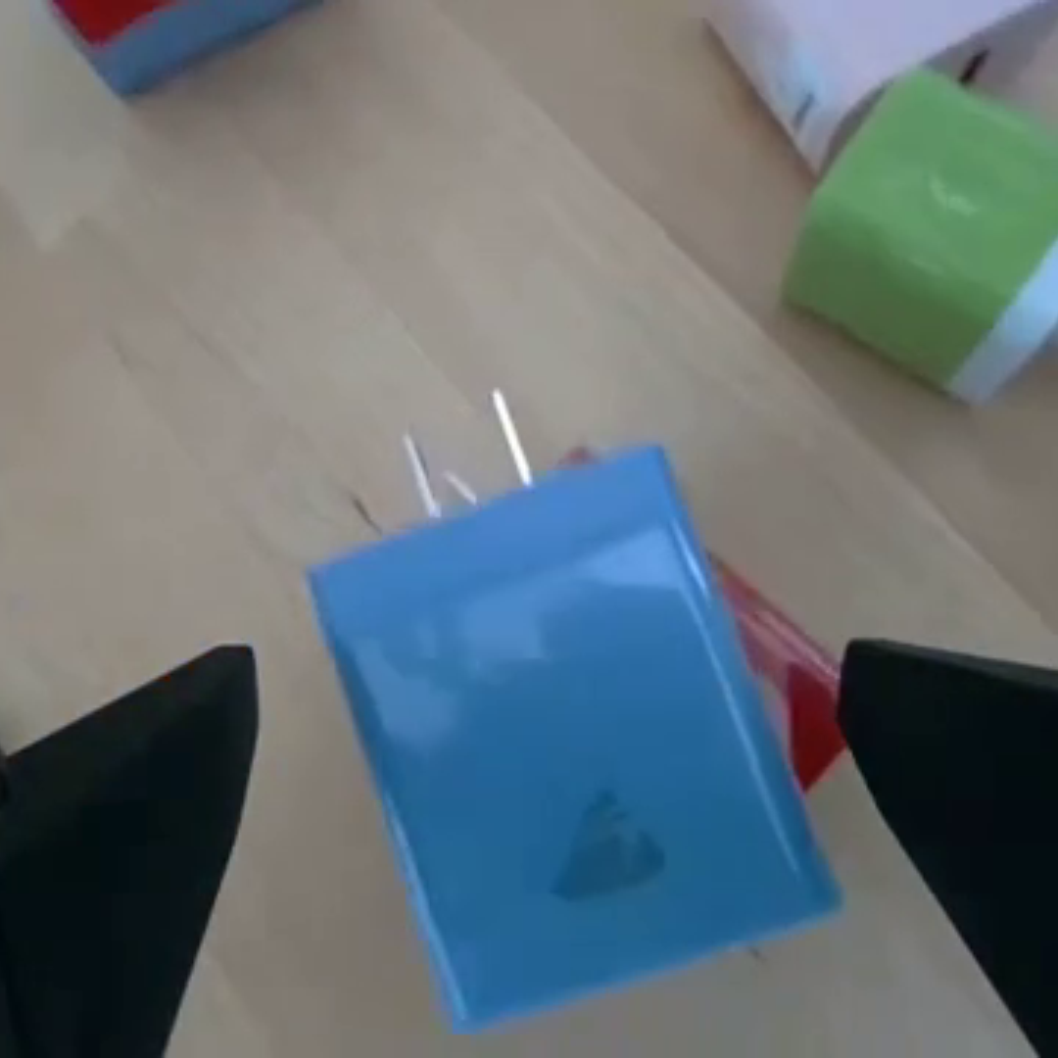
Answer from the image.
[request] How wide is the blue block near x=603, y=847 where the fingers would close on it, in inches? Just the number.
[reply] 1.7
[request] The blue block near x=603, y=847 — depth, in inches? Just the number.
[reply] 4.0
